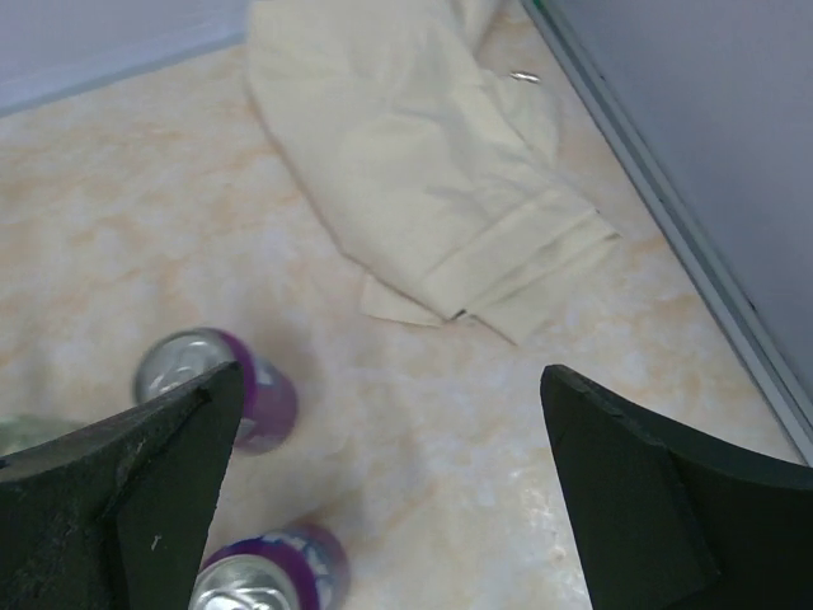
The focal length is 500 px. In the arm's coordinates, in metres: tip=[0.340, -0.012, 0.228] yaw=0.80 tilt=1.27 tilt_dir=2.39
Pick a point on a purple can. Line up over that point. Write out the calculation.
Purple can: at (182, 356)
Going straight down, the gripper lands at: (421, 457)
Gap right in the image ≈ -0.118 m
Gap up in the image ≈ 0.038 m
Image right, in the arm's axes = (cos(yaw), sin(yaw)) = (cos(0.80), sin(0.80)) = (0.697, 0.717)
Image up, in the arm's axes = (-sin(yaw), cos(yaw)) = (-0.717, 0.697)
Move = gap right · image right + gap up · image up = -0.118 · (0.697, 0.717) + 0.038 · (-0.717, 0.697) = (-0.109, -0.058) m
New position = tip + move = (0.340, -0.012) + (-0.109, -0.058) = (0.231, -0.070) m
Length of the move = √((-0.109)² + (-0.058)²) = 0.123 m
Already lined up (within 0.02 m)? 0.123 ≥ 0.02, so no
